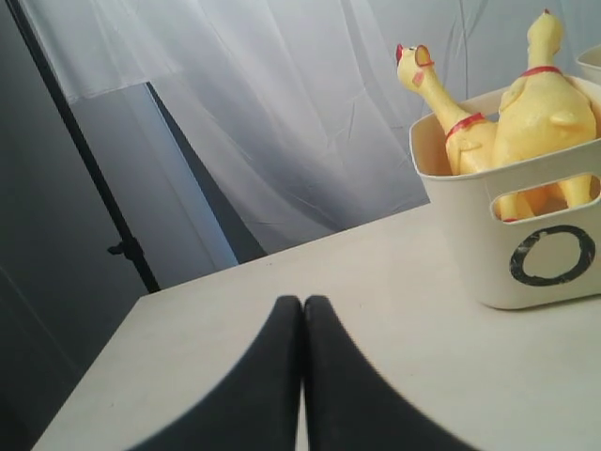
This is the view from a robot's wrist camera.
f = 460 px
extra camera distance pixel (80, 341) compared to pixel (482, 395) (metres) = 1.030
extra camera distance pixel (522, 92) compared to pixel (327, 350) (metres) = 0.386
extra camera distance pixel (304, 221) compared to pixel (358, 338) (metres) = 0.532
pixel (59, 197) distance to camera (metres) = 1.184
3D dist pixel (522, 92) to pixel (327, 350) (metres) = 0.466
